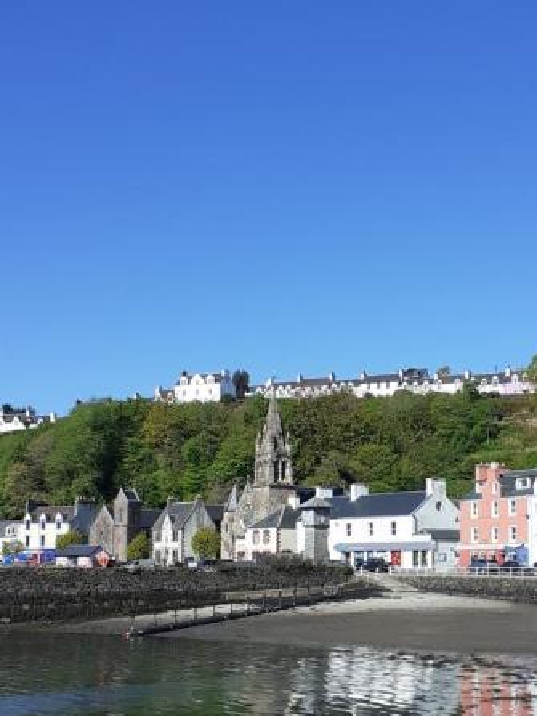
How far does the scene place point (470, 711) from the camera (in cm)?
2460

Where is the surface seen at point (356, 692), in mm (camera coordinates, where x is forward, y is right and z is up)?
(29217, 2507, -9628)

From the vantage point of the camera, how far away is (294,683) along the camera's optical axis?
105 ft

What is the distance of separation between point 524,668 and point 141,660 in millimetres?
15783

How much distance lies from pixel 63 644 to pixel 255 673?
18.1 metres

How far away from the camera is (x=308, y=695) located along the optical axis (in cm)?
2881

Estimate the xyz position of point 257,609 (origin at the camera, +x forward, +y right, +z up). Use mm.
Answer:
(67844, -772, -16532)

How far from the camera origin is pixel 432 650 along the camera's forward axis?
1641 inches

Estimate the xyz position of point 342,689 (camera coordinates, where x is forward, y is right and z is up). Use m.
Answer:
(30.14, 2.16, -9.82)

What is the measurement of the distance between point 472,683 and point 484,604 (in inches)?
1490

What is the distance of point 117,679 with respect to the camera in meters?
34.6

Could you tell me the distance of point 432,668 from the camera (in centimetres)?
3515

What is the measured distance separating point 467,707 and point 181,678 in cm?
1244

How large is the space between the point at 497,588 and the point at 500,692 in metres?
47.8

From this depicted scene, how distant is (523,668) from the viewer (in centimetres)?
3412

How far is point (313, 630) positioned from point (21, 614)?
972 inches

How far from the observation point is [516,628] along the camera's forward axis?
5054 centimetres

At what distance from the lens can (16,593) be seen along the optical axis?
7873cm
